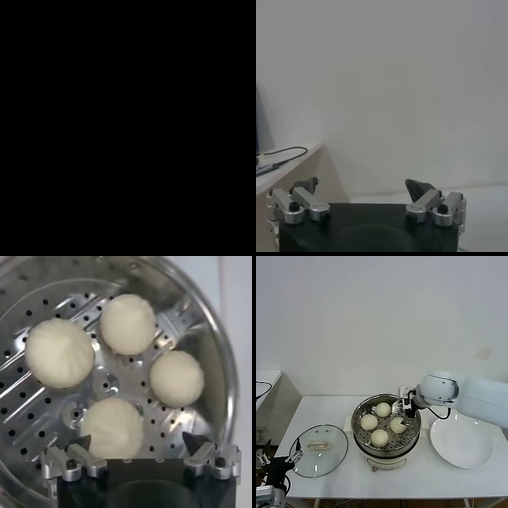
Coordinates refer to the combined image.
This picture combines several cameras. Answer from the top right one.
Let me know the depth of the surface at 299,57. 75.4cm
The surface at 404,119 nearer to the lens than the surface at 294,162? No
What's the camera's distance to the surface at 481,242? 48.0cm
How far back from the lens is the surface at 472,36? 66.7cm
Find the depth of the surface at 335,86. 74.3cm
